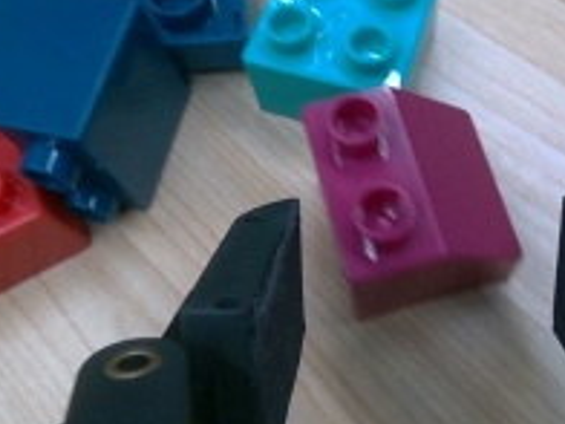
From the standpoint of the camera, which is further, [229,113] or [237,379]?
[229,113]

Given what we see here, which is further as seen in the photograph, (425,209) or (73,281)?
(73,281)

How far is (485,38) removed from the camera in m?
0.14

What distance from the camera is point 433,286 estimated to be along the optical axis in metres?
0.11

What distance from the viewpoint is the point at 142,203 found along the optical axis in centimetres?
13.0

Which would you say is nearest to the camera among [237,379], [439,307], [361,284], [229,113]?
[237,379]

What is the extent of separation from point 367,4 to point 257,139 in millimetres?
36

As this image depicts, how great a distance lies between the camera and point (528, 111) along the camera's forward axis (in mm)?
129

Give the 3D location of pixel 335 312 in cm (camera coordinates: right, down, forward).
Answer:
(1.1, 1.9, 12.0)

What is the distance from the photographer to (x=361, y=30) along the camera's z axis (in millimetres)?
116

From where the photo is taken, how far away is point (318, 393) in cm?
11.5

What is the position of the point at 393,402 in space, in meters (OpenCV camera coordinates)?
(0.020, 0.034, 0.112)

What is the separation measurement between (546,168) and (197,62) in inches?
3.03

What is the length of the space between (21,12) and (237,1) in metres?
0.04

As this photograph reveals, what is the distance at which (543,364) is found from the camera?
11.0cm

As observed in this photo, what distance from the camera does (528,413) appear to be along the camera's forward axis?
0.353 feet

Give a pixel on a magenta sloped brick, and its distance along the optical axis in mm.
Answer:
(413,203), 98 mm

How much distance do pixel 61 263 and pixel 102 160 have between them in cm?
3.0
